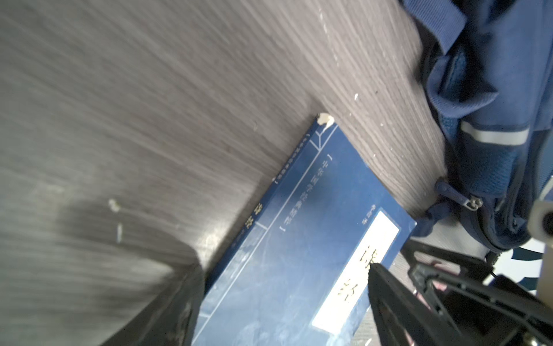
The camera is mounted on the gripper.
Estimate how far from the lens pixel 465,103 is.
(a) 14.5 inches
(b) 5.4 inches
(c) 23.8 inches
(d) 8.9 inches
b

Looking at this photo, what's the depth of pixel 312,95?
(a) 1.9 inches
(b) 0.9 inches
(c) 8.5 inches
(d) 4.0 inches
d

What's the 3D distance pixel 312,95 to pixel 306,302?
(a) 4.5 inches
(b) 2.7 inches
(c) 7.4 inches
a

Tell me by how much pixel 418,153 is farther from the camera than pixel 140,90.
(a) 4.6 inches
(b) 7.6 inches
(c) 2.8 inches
a

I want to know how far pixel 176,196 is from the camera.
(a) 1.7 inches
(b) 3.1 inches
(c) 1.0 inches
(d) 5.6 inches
b

